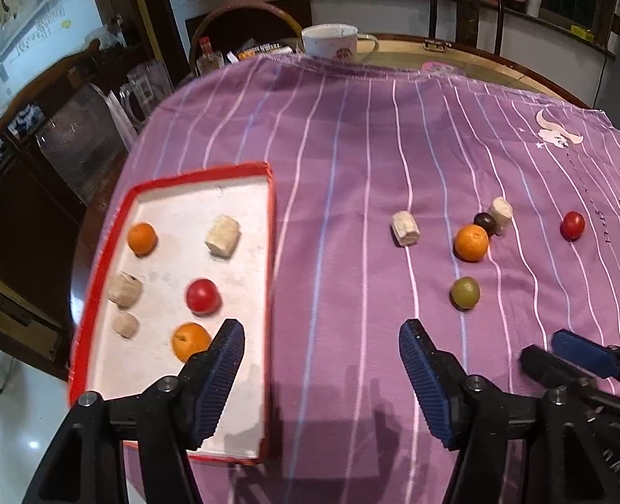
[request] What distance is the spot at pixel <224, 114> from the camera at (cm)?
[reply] 41.1
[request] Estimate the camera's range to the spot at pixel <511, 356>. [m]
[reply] 0.201
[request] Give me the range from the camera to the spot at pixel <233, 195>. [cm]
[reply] 34.2
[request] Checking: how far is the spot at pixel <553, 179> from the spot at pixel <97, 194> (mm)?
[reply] 767
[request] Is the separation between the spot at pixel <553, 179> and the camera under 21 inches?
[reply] yes
